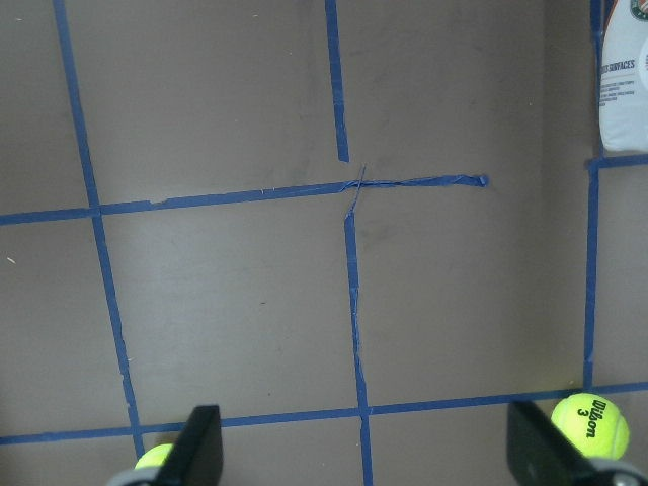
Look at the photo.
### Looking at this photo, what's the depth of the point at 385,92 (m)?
about 0.433 m

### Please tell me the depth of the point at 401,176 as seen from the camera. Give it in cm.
about 44.9 cm

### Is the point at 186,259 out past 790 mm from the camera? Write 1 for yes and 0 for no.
0

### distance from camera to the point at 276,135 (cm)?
about 44.1 cm

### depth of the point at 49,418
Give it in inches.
about 19.7 in

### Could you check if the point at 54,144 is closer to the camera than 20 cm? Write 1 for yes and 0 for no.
0

